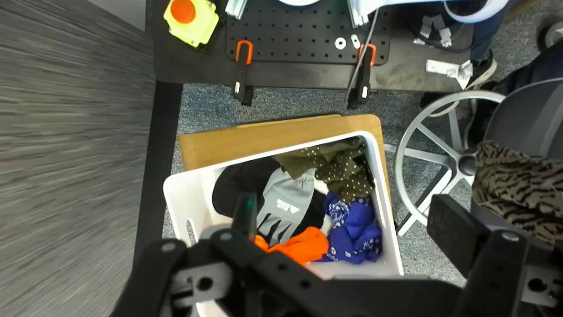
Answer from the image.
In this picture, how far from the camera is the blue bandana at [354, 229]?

About 66.6 centimetres

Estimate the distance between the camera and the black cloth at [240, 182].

About 68.8 centimetres

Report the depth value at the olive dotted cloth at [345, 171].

About 59.5 centimetres

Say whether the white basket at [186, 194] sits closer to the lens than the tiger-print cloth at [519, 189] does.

No

